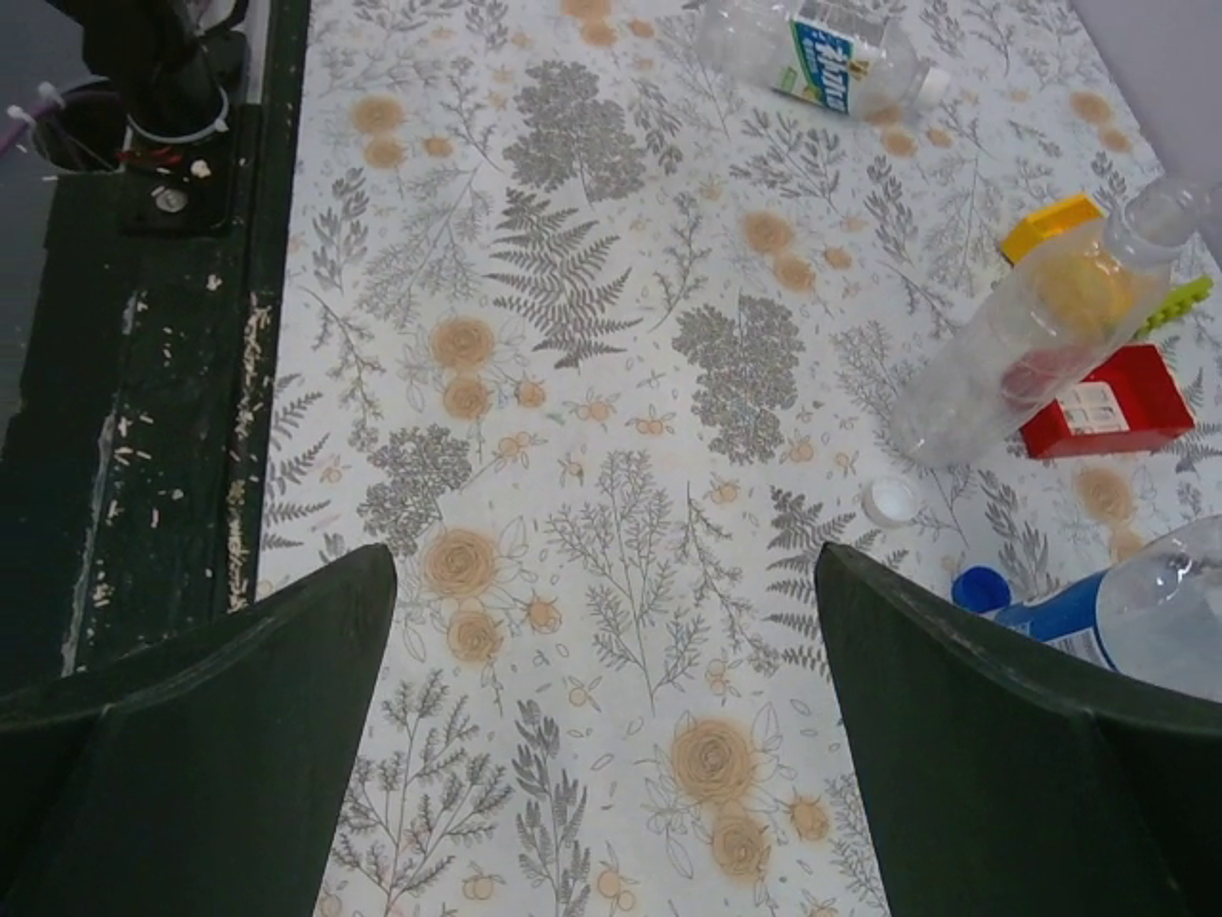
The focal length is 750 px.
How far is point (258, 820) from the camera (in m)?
0.093
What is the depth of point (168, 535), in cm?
41.3
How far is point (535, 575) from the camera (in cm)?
42.1
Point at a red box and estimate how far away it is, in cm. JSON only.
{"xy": [1156, 411], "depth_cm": 50.0}
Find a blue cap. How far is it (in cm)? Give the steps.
Position in the image: (978, 591)
Edge pixels: (951, 589), (1009, 589)
Size in pixels = 1009 - 951 = 58 px
Real size: about 3.2 cm
Depth = focal length * real size / size in pixels = 750 * 3.2 / 58 = 41.4 cm
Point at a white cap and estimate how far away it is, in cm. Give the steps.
Position in the image: (888, 501)
Edge pixels: (870, 481), (910, 522)
Size in pixels = sqrt((910 - 870)^2 + (522 - 481)^2) = 57 px
Real size: about 3.4 cm
Depth = focal length * real size / size in pixels = 750 * 3.4 / 57 = 44.7 cm
